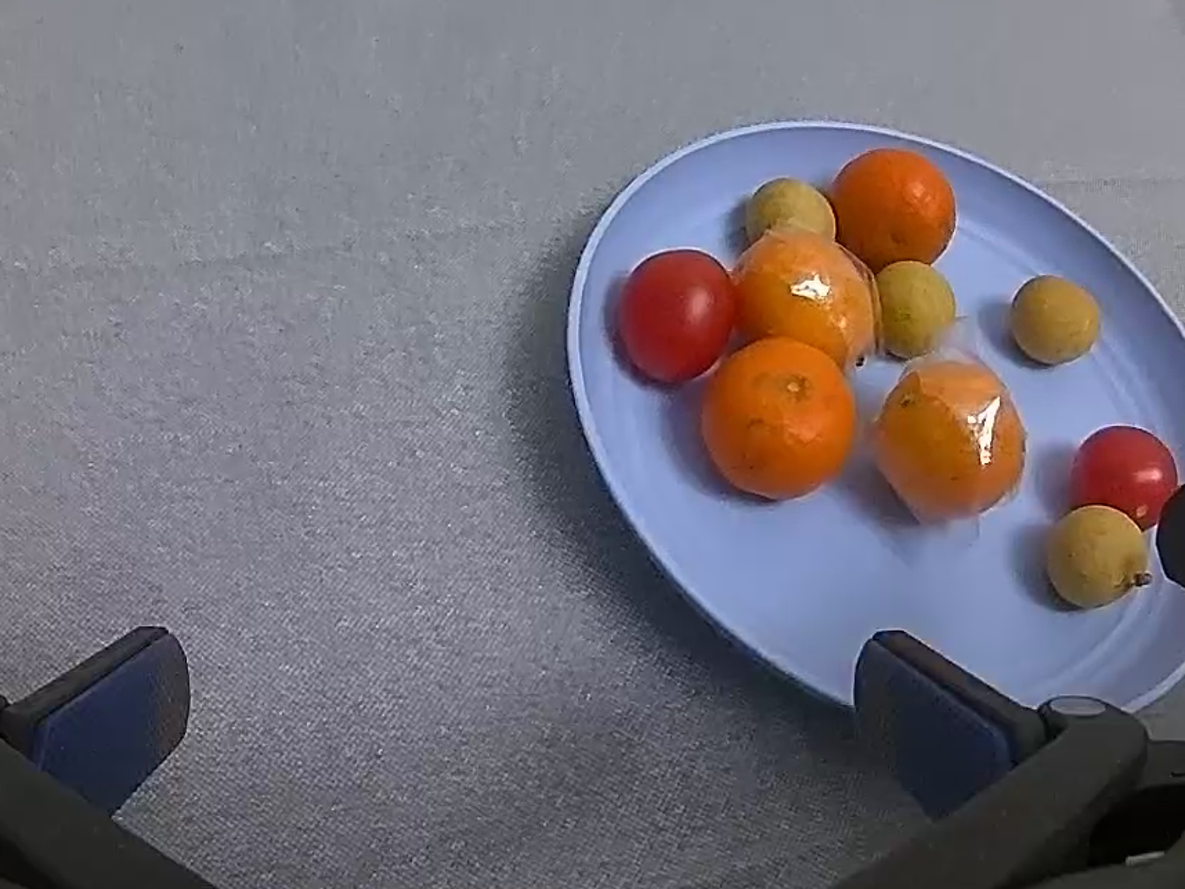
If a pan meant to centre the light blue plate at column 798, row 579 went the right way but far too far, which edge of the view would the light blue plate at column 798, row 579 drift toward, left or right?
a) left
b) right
a
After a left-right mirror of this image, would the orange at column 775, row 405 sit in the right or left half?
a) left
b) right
a
